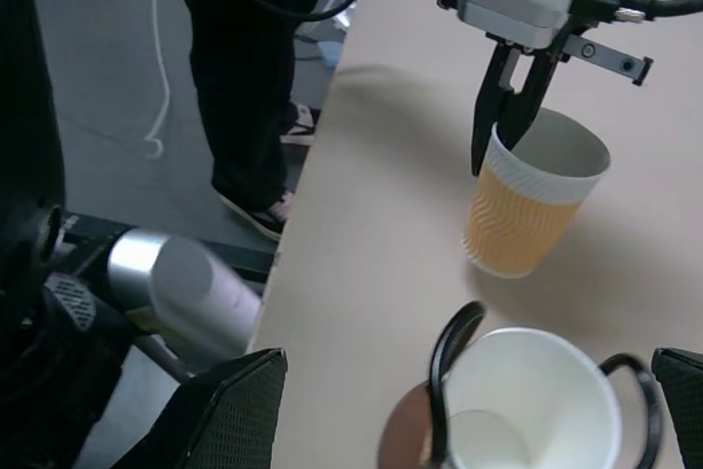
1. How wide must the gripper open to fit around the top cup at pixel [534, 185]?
About 6.0 centimetres.
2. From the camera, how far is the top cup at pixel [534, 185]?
About 28.3 centimetres.
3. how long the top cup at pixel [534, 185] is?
About 10.2 centimetres.
